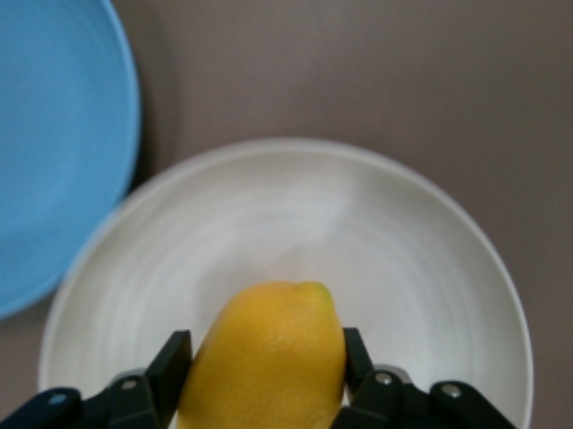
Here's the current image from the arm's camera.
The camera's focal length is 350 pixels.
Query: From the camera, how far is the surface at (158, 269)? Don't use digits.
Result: eighteen centimetres
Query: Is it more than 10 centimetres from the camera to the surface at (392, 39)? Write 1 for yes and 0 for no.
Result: 1
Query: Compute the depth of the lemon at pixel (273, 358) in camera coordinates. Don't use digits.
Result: twelve centimetres
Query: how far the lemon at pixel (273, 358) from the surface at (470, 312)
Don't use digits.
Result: eleven centimetres
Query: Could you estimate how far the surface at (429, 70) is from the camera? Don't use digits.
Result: nineteen centimetres
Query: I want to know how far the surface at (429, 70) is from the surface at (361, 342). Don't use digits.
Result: fifteen centimetres
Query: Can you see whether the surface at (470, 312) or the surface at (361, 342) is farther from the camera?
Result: the surface at (470, 312)
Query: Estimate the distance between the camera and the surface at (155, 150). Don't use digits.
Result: eighteen centimetres
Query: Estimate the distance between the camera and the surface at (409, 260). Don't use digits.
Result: eighteen centimetres
